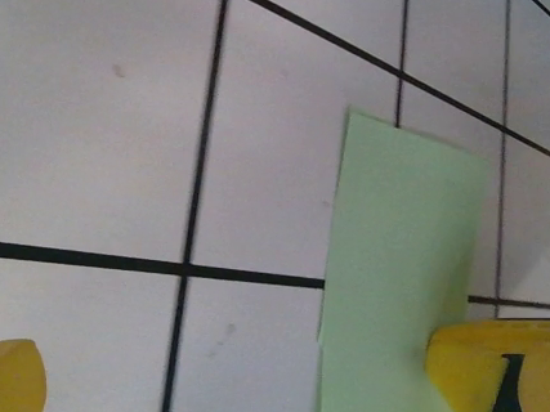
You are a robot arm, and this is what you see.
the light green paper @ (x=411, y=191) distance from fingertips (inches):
6.4
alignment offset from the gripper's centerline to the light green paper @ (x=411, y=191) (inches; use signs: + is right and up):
[2.5, -1.5]
